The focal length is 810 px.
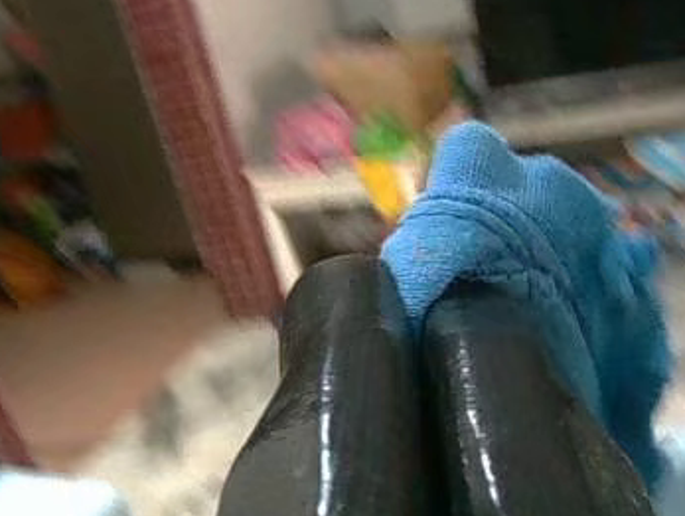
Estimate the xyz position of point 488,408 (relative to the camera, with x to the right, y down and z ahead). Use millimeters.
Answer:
(12, 12, 66)

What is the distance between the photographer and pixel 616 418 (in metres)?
0.112

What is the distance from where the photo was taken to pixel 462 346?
0.074 m

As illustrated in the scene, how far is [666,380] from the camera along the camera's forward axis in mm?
116

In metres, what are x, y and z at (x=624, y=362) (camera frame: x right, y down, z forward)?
(0.039, 0.014, 0.110)

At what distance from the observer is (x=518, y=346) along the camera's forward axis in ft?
0.241

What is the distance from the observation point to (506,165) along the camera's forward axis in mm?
104

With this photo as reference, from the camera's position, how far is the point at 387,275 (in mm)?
90

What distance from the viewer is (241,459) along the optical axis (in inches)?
2.76

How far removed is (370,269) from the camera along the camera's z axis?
0.089m

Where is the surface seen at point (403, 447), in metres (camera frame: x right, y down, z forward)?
(0.005, 0.015, 0.064)

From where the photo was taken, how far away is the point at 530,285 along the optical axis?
89 mm
